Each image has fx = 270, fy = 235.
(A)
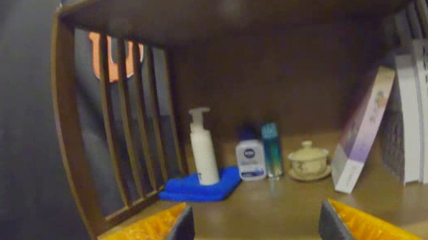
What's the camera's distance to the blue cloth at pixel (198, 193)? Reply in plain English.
The distance from the camera to the blue cloth at pixel (198, 193) is 478 millimeters.

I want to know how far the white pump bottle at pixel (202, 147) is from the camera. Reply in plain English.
Judging by eye, the white pump bottle at pixel (202, 147) is 540 millimeters from the camera.

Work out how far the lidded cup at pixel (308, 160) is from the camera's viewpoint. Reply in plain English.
The camera is separated from the lidded cup at pixel (308, 160) by 463 millimeters.

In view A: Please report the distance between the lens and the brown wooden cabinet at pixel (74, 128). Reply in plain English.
The camera sees the brown wooden cabinet at pixel (74, 128) at a depth of 343 millimeters.

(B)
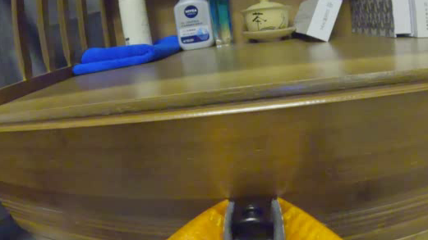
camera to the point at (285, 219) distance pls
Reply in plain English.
From the lens, the point at (285, 219) is about 122 millimeters away.

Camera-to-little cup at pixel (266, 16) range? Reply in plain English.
From where the picture was taken, the little cup at pixel (266, 16) is about 353 millimeters away.

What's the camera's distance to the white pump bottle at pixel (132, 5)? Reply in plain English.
From the viewpoint of this photo, the white pump bottle at pixel (132, 5) is 376 millimeters away.

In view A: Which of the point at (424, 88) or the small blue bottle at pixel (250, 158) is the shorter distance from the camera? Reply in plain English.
Comparing the point at (424, 88) and the small blue bottle at pixel (250, 158), the smaller distance from the camera belongs to the point at (424, 88).

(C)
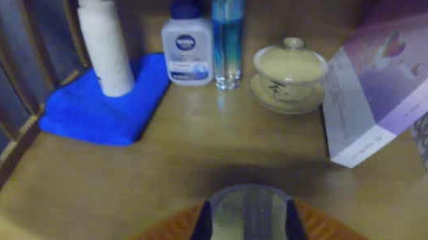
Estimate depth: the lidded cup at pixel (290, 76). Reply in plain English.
Relative to the camera, the lidded cup at pixel (290, 76) sits at a depth of 244 millimeters.

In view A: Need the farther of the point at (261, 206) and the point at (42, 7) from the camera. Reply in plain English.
Of the point at (261, 206) and the point at (42, 7), the camera is farther from the point at (42, 7).

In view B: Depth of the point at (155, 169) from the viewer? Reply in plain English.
Relative to the camera, the point at (155, 169) sits at a depth of 144 millimeters.

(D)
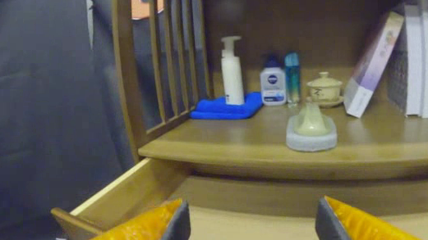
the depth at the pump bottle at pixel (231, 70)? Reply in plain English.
The pump bottle at pixel (231, 70) lies at roughly 608 millimeters from the camera.

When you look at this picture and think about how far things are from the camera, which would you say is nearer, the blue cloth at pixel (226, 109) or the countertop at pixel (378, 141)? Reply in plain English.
In this photo, of the blue cloth at pixel (226, 109) and the countertop at pixel (378, 141), the one closer to the camera is the countertop.

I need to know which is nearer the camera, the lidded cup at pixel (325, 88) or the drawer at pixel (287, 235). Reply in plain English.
In the comparison between the lidded cup at pixel (325, 88) and the drawer at pixel (287, 235), the closer to the camera is the drawer.

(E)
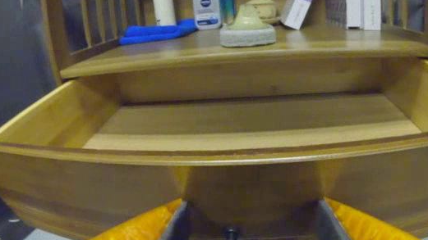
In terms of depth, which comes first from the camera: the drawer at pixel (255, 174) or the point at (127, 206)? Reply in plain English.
In this photo, of the drawer at pixel (255, 174) and the point at (127, 206), the one closer to the camera is the drawer at pixel (255, 174).

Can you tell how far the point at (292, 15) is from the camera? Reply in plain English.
From where the picture was taken, the point at (292, 15) is about 430 millimeters away.

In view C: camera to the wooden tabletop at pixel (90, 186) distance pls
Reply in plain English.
The distance from the camera to the wooden tabletop at pixel (90, 186) is 223 millimeters.

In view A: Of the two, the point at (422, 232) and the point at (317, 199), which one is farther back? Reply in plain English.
Ranking the point at (422, 232) and the point at (317, 199) by depth, the farther comes out as the point at (317, 199).

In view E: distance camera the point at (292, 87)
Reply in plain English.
Judging by eye, the point at (292, 87) is 439 millimeters from the camera.

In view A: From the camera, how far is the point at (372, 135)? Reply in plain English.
The distance between the lens and the point at (372, 135) is 364 millimeters.

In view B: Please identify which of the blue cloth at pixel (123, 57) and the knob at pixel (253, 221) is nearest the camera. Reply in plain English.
Of the knob at pixel (253, 221) and the blue cloth at pixel (123, 57), the one nearer the lens is the knob.

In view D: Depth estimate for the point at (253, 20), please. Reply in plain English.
The photo places the point at (253, 20) at a depth of 622 millimeters.

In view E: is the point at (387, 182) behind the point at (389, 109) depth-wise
no

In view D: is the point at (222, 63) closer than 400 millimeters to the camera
no

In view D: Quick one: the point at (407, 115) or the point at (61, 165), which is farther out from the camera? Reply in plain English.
Between the point at (61, 165) and the point at (407, 115), the object deeper in the scene is the point at (61, 165).

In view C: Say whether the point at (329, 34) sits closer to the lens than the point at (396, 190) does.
no

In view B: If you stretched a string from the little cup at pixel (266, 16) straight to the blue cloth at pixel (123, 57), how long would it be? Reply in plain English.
Straight-line distance, the little cup at pixel (266, 16) to the blue cloth at pixel (123, 57): 215 millimeters.

